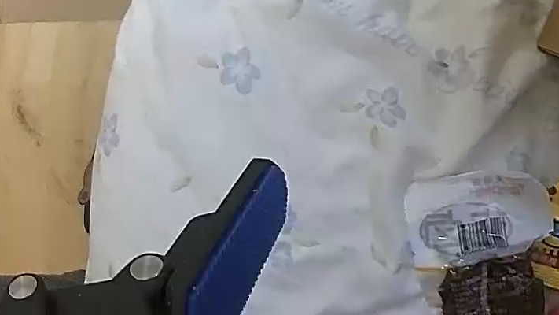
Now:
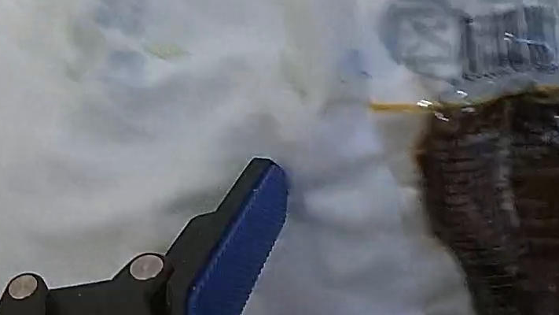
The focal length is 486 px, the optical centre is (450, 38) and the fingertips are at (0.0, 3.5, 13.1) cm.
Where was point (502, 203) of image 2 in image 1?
[484, 311]
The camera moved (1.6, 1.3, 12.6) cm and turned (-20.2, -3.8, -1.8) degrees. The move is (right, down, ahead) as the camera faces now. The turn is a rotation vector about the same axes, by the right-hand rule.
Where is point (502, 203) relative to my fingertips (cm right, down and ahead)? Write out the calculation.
In image 1: (484, 311)
Lens distortion: too large to triangulate
Estimated depth: about 11.1 cm
Right of the camera = (x - centre x) * depth / focal length = (502 - 450) * 11.1 / 486 = 1.2 cm
Down from the camera = (y - centre y) * depth / focal length = (203 - 38) * 11.1 / 486 = 3.8 cm
From the fingertips = (right, down, depth) - fingertips = (1.2, 3.8, 11.1) - (0.0, 3.5, 13.1) = (1.2, 0.3, -2.0) cm
If I closed now, would that point be between the fingertips? yes
